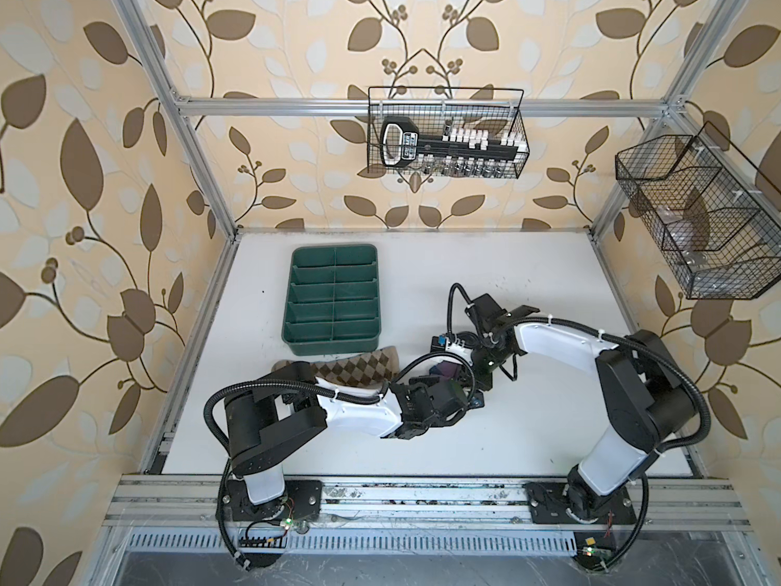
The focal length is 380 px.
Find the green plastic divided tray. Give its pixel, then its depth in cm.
(332, 305), 97.2 cm
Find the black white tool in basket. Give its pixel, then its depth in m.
(470, 152), 0.842 m
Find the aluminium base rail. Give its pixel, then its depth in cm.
(489, 516), 74.2 cm
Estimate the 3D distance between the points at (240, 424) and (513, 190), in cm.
96.7
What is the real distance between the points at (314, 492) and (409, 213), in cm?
79.8
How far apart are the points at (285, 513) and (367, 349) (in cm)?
37.4
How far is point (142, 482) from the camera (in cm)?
78.8
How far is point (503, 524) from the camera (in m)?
0.733
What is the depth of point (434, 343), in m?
0.802
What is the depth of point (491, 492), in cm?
76.2
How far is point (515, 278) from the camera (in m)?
1.108
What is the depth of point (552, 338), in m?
0.596
